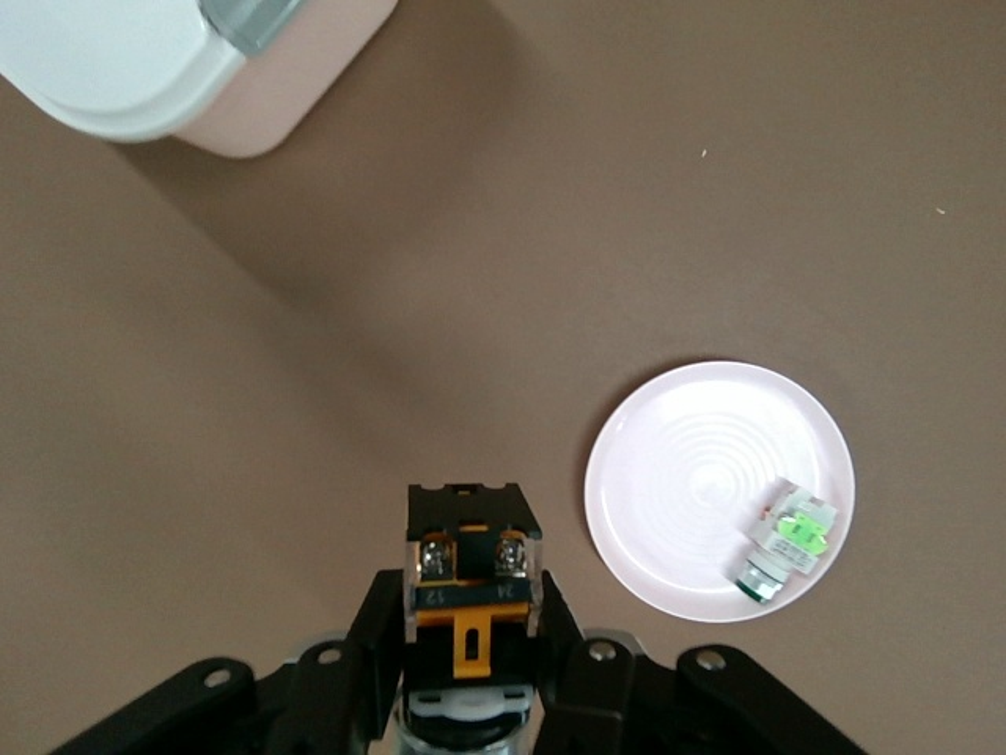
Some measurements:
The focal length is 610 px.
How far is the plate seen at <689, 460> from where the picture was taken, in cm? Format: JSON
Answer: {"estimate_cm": 43}
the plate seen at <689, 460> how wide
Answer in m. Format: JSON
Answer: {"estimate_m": 0.19}
